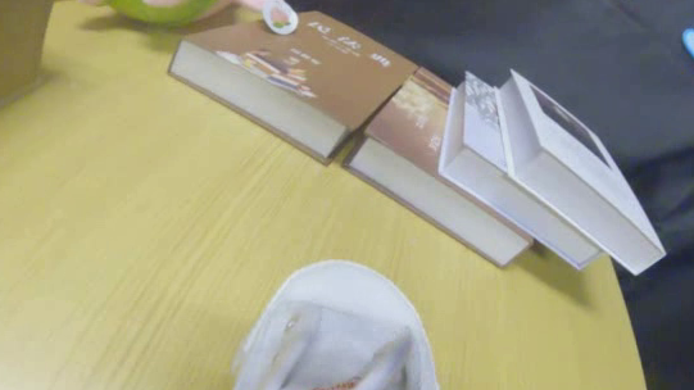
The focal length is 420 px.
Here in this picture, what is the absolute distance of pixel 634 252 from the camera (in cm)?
28.0

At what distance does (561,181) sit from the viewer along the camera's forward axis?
27.1 centimetres

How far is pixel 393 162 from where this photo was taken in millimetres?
300

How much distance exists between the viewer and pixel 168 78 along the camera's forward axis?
1.005 feet

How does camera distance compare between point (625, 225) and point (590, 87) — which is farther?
point (590, 87)

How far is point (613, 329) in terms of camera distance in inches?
13.29

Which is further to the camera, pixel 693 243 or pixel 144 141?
pixel 693 243

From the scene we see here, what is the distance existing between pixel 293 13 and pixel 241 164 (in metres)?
0.232

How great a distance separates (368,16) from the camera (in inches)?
25.86

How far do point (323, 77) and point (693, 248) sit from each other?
0.735 m

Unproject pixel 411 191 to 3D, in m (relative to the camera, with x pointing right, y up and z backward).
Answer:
(0.046, 0.003, -0.307)

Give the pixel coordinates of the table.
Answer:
(17, 321)

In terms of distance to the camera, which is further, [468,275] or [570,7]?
[570,7]

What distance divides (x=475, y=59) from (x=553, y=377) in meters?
0.568

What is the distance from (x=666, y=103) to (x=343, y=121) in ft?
1.918

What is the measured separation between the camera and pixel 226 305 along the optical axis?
194 millimetres

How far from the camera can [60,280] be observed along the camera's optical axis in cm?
16.3

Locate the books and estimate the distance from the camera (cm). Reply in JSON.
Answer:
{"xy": [414, 143], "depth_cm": 32.4}

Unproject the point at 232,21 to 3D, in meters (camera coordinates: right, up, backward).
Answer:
(-0.131, 0.224, -0.416)
